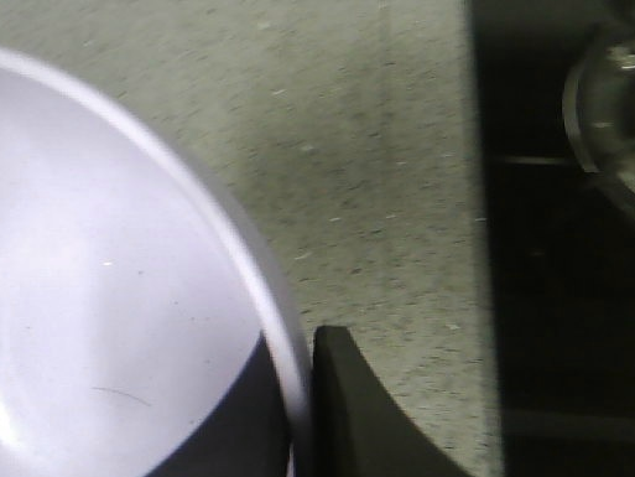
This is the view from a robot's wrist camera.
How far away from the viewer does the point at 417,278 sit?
370 millimetres
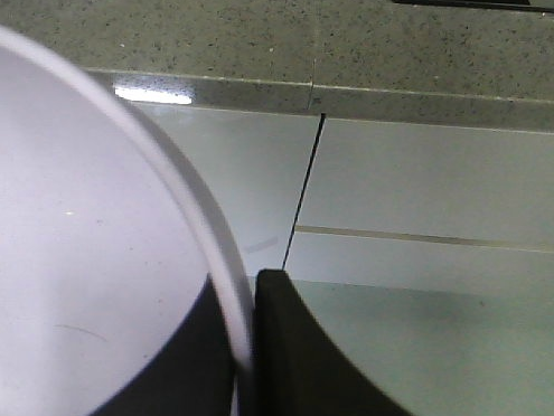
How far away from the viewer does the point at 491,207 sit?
648 millimetres
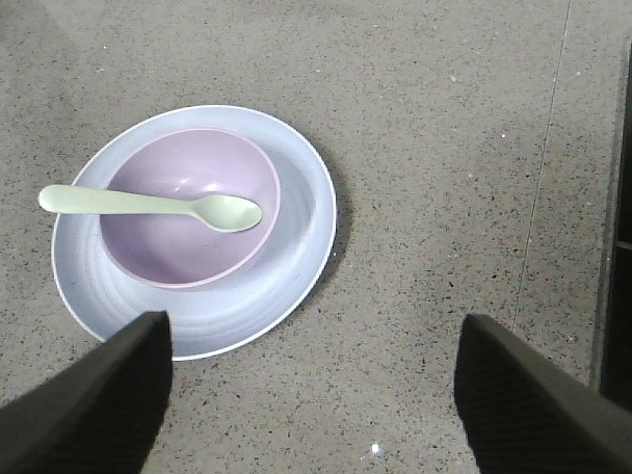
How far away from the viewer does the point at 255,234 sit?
405 millimetres
